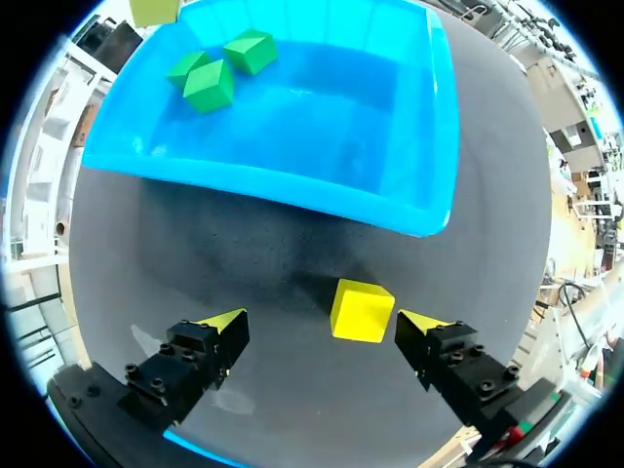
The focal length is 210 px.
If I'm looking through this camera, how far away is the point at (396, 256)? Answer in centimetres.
Approximately 13.7 centimetres
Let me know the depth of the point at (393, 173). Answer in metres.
Approximately 0.126 metres
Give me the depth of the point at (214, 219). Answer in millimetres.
Approximately 135 millimetres
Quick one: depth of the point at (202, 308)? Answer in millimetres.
Approximately 137 millimetres
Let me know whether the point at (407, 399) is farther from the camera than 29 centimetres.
Nope
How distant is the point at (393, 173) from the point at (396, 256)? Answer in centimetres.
Approximately 5.8 centimetres
